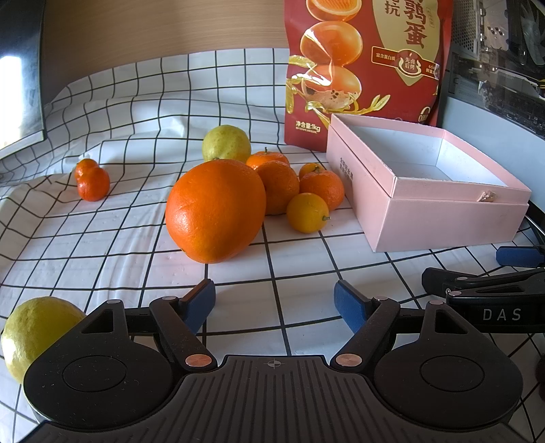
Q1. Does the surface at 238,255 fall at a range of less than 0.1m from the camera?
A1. no

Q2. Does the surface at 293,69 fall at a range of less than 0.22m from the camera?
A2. no

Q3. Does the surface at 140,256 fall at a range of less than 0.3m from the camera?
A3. yes

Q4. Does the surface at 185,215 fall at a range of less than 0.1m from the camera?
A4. no

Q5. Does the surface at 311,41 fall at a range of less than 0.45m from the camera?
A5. yes

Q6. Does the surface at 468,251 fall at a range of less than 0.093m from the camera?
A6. no

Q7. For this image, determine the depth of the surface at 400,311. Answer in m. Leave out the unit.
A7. 0.087

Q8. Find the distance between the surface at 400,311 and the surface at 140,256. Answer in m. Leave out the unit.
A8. 0.189

